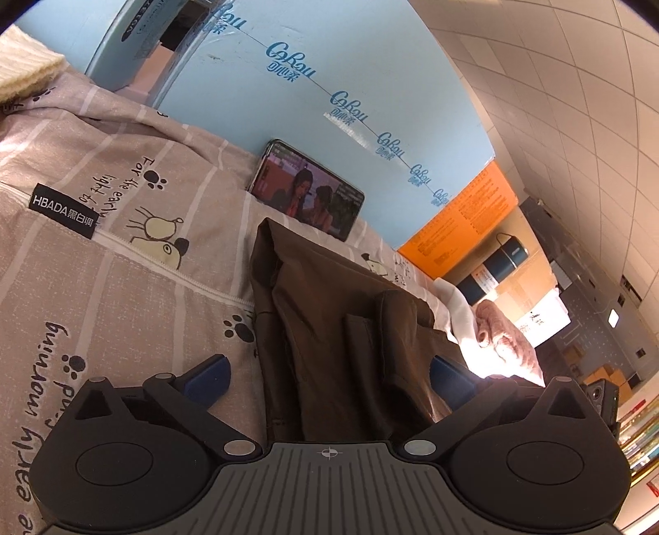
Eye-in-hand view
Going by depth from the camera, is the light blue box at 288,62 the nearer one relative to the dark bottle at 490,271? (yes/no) yes
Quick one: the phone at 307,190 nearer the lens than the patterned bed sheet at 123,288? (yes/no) no
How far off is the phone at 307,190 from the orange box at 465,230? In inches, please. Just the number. 16.9
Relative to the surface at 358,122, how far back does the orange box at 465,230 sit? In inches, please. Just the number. 12.3
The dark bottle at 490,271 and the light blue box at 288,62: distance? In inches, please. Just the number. 23.6
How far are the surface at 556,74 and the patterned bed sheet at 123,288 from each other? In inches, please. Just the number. 128.3
